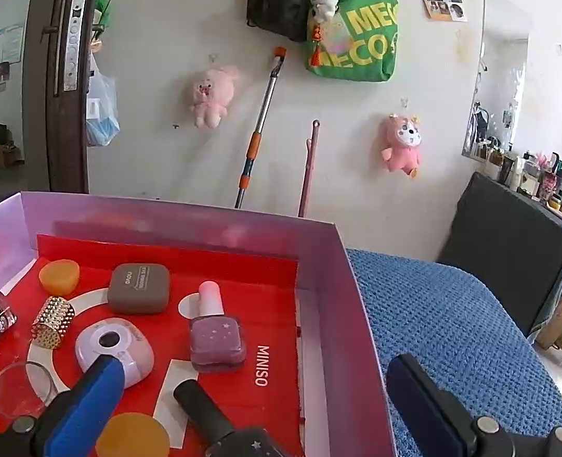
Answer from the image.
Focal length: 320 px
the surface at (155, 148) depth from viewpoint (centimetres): 121.7
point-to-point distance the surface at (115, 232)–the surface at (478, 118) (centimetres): 147.5
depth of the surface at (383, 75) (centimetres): 101.0
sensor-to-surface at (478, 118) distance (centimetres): 117.5
